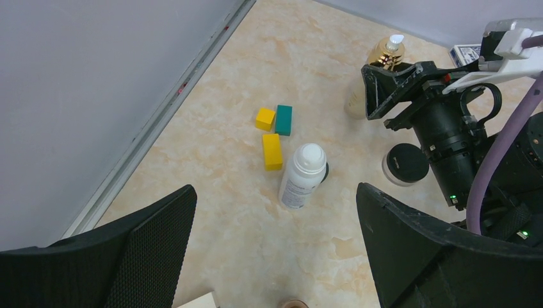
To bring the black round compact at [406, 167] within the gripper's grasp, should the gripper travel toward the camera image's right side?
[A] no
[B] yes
[B] yes
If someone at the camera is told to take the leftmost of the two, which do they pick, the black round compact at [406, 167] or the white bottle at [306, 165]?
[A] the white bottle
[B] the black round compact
[A] the white bottle
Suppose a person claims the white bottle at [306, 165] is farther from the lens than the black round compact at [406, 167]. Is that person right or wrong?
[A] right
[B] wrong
[B] wrong
